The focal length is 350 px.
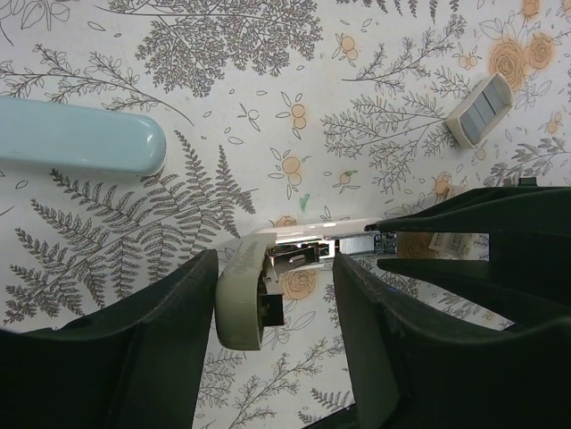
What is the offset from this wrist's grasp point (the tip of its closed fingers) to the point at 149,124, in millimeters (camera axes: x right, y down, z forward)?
(-59, -61, 14)

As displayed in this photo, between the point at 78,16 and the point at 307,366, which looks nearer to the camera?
the point at 78,16

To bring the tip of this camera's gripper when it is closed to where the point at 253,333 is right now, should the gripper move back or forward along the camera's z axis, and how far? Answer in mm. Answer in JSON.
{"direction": "back", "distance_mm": 28}

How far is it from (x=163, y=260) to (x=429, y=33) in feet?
0.834

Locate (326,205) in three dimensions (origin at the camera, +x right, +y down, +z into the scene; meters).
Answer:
(0.035, -0.009, 0.251)

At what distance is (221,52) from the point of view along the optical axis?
215 millimetres

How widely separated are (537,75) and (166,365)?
374 millimetres

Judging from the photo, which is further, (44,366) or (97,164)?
(97,164)

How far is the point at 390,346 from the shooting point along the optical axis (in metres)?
0.076

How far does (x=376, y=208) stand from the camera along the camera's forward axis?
26.5cm

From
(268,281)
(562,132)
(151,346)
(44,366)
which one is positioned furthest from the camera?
(562,132)

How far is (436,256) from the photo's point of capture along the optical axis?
29.0 centimetres

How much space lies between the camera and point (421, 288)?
0.289m

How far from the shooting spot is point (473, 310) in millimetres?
312

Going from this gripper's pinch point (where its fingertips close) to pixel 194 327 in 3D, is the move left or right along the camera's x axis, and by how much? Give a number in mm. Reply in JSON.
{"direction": "left", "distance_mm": 26}

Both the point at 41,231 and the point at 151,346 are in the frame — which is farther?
the point at 41,231

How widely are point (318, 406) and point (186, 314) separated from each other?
0.211 metres

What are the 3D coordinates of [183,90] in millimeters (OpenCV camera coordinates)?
(-58, -77, 211)

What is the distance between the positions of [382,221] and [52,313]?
21.4 cm

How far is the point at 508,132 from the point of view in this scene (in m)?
0.301

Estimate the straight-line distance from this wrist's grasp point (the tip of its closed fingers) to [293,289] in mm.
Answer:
107

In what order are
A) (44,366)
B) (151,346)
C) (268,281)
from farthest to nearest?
(268,281) > (151,346) > (44,366)

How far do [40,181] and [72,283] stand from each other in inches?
2.38

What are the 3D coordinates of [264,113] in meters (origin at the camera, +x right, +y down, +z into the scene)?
(-0.009, -0.068, 0.229)

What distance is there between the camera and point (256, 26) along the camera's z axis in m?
0.221

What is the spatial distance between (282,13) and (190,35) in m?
0.062

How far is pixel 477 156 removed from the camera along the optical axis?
0.293 meters
